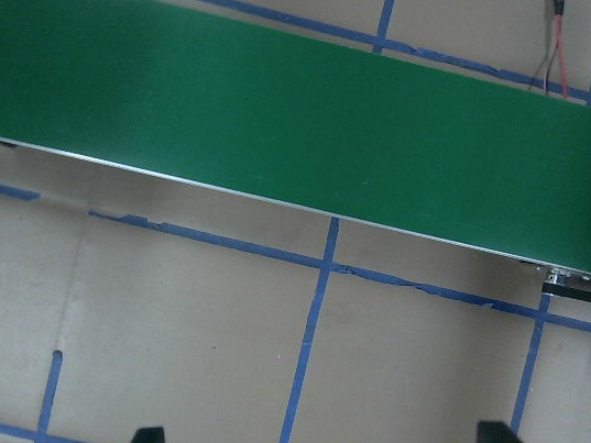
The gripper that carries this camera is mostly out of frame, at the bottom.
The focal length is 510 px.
sideways + vertical offset from gripper axis to the green conveyor belt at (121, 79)
(Unit: centimetres)
=> 15.2 cm to the left; 18.2 cm up
Approach-axis distance from fingertips to the green conveyor belt, please. (Unit: centimetres)
=> around 30.6 cm
